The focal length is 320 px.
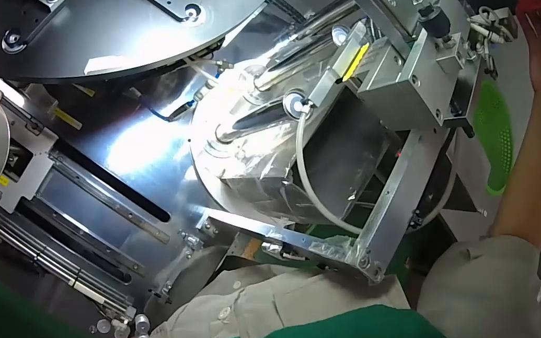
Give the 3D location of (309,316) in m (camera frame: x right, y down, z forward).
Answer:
(0.035, 0.122, 0.250)

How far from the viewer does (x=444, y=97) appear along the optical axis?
9.39 inches

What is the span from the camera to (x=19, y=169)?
0.43m

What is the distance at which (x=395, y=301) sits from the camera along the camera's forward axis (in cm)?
26.5

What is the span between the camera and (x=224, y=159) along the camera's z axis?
0.63 m

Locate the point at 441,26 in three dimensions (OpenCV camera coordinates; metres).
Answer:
(0.141, -0.123, 0.220)

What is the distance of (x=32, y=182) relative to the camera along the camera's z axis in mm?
436

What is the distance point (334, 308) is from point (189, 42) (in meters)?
0.29

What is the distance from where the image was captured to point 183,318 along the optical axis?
28.9cm

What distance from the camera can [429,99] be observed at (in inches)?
8.90

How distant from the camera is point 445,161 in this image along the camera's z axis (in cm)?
30.2

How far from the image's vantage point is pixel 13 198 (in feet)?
1.36

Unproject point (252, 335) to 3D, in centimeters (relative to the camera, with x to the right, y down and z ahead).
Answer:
(-1.3, 14.1, 24.9)

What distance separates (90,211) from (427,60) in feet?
3.58
